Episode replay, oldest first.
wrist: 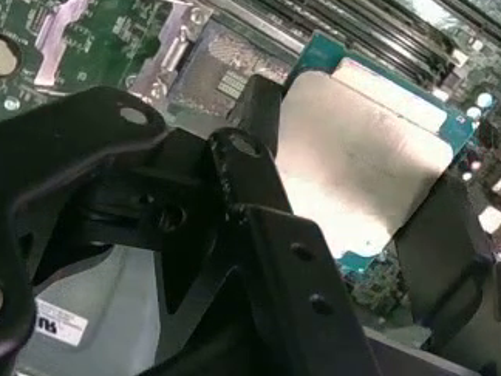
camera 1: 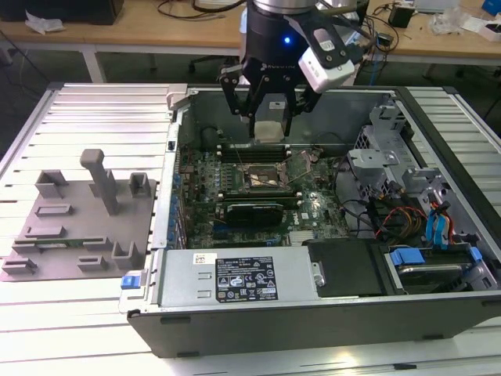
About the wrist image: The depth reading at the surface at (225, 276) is 9 cm.
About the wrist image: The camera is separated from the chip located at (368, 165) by 14 cm.
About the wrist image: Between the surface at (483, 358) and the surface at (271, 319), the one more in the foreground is the surface at (271, 319).
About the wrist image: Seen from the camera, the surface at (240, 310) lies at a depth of 9 cm.
